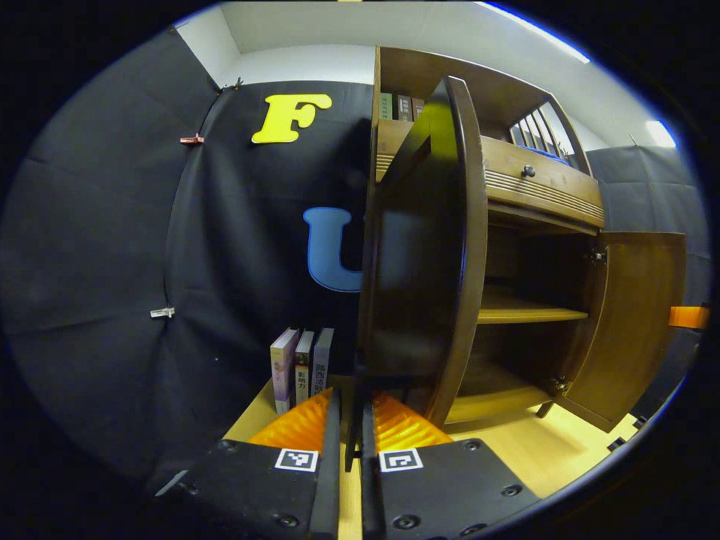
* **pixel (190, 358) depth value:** 71.6 centimeters
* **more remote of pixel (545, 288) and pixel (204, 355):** pixel (204, 355)
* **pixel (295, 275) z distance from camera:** 78.9 centimeters
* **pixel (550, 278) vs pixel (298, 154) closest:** pixel (550, 278)
